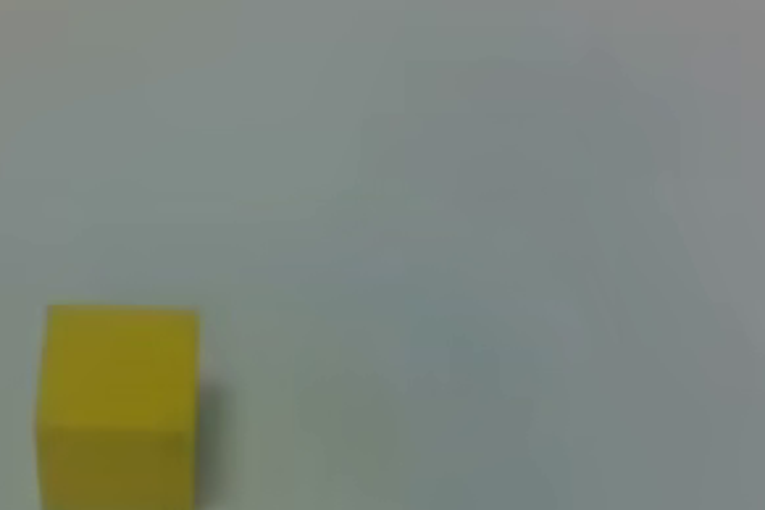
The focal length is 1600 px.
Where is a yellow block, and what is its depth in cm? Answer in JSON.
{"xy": [116, 408], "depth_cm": 39.4}
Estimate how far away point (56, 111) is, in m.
0.513
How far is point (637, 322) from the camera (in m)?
0.474
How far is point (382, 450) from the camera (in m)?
0.440
